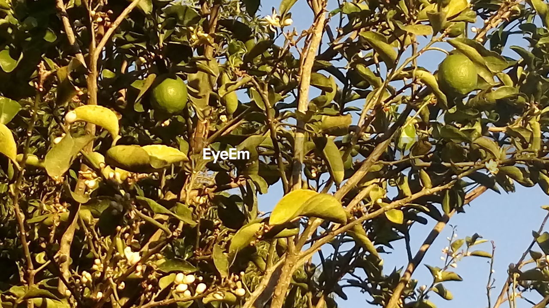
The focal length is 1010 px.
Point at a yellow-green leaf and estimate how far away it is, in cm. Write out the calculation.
Position in the image: (96, 117)
Opposite edges: (70, 111), (118, 124)
Size in pixels = √((118 - 70)² + (124 - 111)²) = 50 px
Actual size ≈ 6.8 cm
Distance = focal length · actual size / size in pixels = 1010 · 6.8 / 50 = 137.4 cm
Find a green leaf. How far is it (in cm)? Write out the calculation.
Position in the image: (159, 207)
Opposite edges: (135, 196), (186, 221)
Size in pixels = √((186 - 135)² + (221 - 196)²) = 57 px
Actual size ≈ 8.2 cm
Distance = focal length · actual size / size in pixels = 1010 · 8.2 / 57 = 145.3 cm
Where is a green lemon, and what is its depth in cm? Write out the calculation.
Position in the image: (457, 76)
Opposite edges: (456, 54), (458, 96)
Size in pixels = √((458 - 456)² + (96 - 54)²) = 42 px
Actual size ≈ 6.8 cm
Distance = focal length · actual size / size in pixels = 1010 · 6.8 / 42 = 163.5 cm
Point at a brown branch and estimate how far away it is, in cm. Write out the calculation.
Position in the image: (18, 189)
Opposite edges: (28, 283), (41, 63)
Size in pixels = √((41 - 28)² + (283 - 63)²) = 220 px
Actual size ≈ 31.0 cm
Distance = focal length · actual size / size in pixels = 1010 · 31.0 / 220 = 142.3 cm
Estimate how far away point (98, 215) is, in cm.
157.9
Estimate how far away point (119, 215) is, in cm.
153.2
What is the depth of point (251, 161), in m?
1.659
